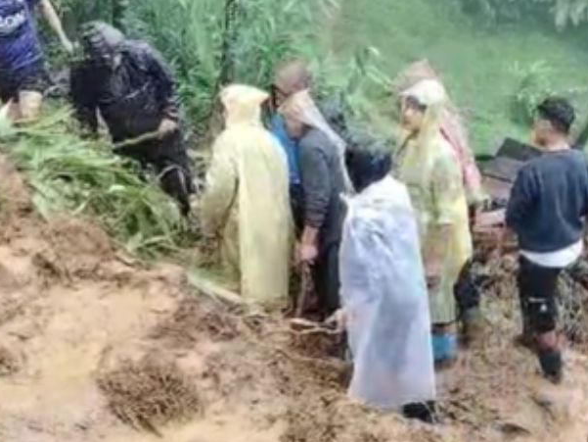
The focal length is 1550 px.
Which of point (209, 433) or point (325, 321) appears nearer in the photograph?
point (209, 433)

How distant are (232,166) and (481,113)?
1257cm

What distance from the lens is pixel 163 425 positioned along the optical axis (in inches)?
245

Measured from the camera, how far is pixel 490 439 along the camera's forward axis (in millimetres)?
7212

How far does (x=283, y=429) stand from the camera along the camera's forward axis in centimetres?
634

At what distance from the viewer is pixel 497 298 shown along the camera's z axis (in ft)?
27.9

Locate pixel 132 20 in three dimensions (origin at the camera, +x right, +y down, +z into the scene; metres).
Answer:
(-1.39, -1.73, 13.40)

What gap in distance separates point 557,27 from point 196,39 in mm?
10081

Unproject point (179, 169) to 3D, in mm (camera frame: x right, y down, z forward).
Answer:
(-640, -290, 8657)

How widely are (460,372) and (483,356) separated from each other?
0.19m

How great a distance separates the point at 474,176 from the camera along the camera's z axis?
311 inches

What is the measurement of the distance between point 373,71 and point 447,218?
9.82m

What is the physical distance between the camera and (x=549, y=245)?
7.22 meters

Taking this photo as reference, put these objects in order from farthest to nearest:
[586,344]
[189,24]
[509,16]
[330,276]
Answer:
[509,16] → [189,24] → [586,344] → [330,276]

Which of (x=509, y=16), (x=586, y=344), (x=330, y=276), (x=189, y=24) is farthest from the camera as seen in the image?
(x=509, y=16)

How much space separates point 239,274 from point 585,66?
15.3 meters

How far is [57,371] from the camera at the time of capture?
642 centimetres

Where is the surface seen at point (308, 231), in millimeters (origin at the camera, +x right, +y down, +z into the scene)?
(69, 50, 7219)

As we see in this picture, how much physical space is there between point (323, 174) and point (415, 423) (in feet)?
3.99

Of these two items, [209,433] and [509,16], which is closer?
[209,433]

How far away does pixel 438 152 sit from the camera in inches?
280

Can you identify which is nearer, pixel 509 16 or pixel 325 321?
pixel 325 321

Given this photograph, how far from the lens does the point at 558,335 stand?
26.2ft
